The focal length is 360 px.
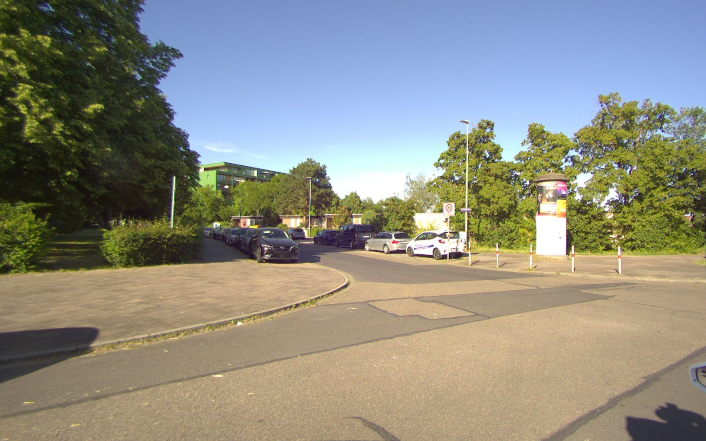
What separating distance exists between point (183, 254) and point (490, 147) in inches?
839

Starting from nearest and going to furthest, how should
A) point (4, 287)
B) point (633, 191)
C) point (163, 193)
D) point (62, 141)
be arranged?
point (4, 287) → point (62, 141) → point (163, 193) → point (633, 191)

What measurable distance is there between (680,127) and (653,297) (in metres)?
25.1

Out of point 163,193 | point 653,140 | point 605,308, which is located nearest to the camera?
point 605,308

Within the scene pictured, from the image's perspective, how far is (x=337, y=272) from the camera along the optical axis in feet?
37.7

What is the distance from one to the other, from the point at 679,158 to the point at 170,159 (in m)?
29.7

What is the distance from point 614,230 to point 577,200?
3.58m

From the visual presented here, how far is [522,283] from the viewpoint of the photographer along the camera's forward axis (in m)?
10.1

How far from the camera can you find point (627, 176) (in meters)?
22.4

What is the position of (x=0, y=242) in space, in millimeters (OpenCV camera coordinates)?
(-9492, 501, 9689)

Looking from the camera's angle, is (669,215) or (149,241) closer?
(149,241)

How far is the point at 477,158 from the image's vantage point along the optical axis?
2656cm

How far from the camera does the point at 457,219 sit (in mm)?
28862

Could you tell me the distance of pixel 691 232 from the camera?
81.2ft

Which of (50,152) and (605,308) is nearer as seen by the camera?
(605,308)

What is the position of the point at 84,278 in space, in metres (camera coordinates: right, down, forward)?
(-6.77, 1.32, 9.02)

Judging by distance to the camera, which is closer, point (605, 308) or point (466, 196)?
point (605, 308)

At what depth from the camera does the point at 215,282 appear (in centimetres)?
884

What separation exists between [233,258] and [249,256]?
2.20m

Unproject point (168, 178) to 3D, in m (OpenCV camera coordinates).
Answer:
(-7.71, -1.76, 14.95)

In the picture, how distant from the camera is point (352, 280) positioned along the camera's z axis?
10.3 meters

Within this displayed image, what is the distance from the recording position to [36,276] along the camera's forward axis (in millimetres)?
9010

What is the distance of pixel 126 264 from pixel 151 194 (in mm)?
3663
